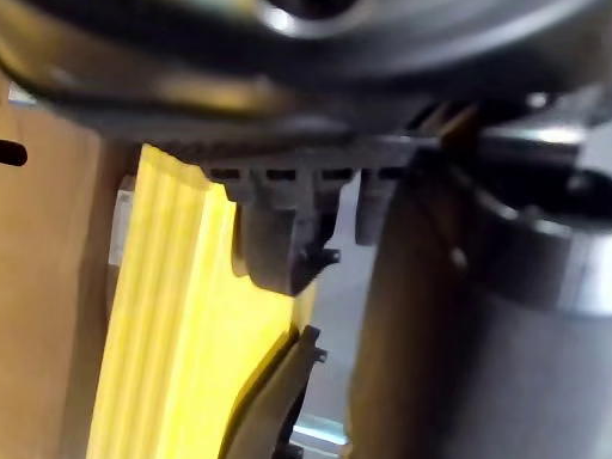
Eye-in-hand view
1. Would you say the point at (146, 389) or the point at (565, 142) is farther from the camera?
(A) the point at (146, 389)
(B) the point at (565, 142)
A
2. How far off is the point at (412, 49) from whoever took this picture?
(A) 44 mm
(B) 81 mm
A
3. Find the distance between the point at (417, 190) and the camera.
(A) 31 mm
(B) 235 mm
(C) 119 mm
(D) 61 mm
D
